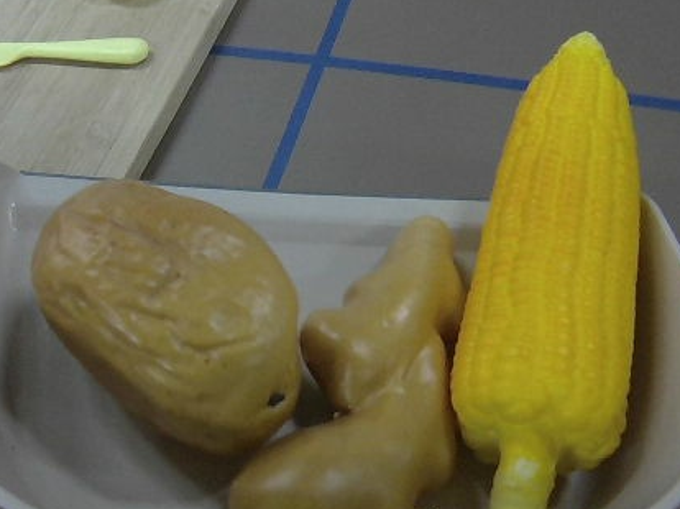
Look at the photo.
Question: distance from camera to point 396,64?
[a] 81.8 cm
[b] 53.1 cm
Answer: [b]

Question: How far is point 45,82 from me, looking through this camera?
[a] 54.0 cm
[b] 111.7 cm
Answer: [a]

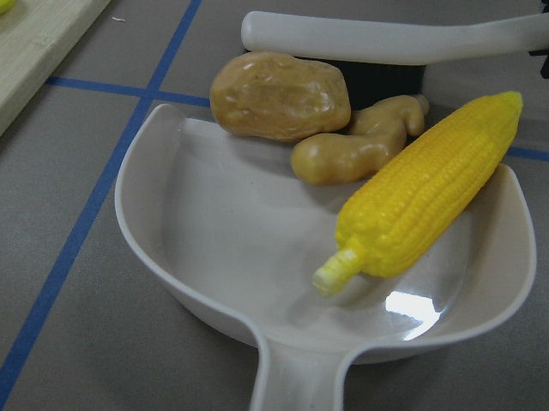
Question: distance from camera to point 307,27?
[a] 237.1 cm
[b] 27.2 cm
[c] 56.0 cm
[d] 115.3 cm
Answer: [b]

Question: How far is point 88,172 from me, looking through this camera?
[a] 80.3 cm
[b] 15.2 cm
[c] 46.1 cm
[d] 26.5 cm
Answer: [d]

